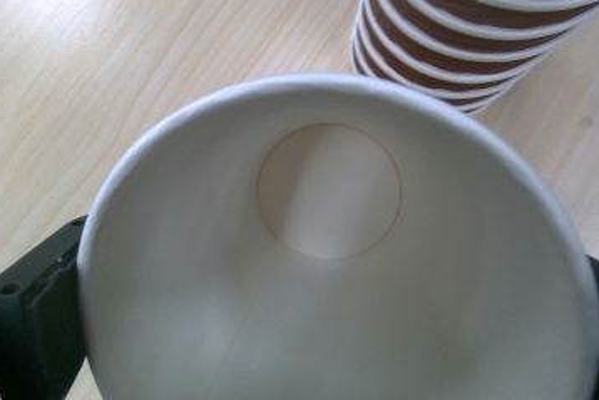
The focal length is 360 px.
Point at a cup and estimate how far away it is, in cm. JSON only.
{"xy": [333, 250], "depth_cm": 15.0}
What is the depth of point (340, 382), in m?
0.100
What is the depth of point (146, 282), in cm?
8.8
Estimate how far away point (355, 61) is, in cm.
19.3
